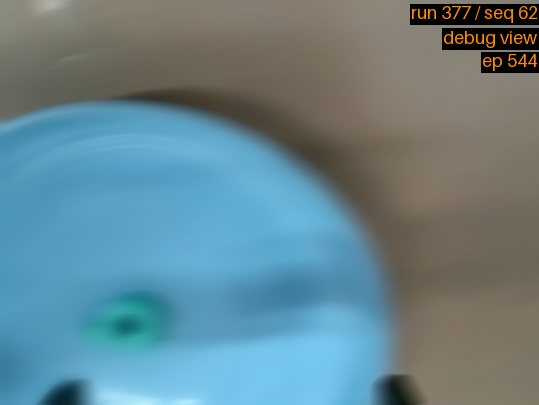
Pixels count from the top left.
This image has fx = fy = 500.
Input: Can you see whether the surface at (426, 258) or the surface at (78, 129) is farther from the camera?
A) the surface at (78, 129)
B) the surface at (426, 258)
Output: B) the surface at (426, 258)
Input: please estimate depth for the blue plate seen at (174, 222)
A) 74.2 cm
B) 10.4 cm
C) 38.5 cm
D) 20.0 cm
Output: D) 20.0 cm
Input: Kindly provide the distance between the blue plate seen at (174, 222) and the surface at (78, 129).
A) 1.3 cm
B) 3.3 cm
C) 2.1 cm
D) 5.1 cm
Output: D) 5.1 cm
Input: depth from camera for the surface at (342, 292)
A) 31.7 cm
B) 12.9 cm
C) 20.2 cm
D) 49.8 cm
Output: C) 20.2 cm
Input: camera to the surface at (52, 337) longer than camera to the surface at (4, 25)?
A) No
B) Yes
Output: B) Yes
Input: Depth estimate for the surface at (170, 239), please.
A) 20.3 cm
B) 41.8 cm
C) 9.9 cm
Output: A) 20.3 cm
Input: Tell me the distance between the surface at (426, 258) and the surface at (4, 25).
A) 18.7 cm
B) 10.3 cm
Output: A) 18.7 cm
